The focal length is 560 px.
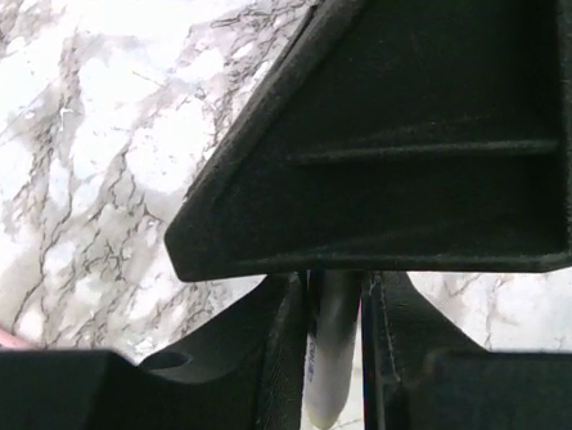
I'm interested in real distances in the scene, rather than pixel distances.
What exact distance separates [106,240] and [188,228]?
253mm

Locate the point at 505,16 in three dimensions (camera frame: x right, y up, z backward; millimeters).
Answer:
(36, 32, -85)

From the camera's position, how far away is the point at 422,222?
10.8cm

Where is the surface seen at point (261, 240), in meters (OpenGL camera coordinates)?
(-0.005, -0.005, -0.116)

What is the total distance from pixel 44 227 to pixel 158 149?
8.0 centimetres

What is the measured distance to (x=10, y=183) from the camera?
0.35 meters

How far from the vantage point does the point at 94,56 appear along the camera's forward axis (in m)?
0.37

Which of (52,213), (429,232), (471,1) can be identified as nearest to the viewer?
(471,1)

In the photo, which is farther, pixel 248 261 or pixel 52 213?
pixel 52 213

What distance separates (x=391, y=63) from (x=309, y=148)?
0.02 m

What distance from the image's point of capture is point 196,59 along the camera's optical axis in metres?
0.38

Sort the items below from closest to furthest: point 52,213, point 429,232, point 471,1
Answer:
point 471,1, point 429,232, point 52,213

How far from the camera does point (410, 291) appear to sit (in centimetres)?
10.5

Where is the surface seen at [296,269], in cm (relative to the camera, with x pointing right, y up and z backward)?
(0.2, -1.1, -11.4)

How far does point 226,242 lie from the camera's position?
117 mm

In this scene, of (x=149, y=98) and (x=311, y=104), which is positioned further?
(x=149, y=98)

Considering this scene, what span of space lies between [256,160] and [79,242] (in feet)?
0.89

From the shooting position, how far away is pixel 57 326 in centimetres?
34.2

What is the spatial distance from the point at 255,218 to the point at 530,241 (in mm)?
53

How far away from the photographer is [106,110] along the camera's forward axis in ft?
1.21

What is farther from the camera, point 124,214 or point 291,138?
point 124,214

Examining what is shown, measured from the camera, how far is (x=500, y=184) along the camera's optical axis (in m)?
0.10

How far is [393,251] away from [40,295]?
0.941 feet
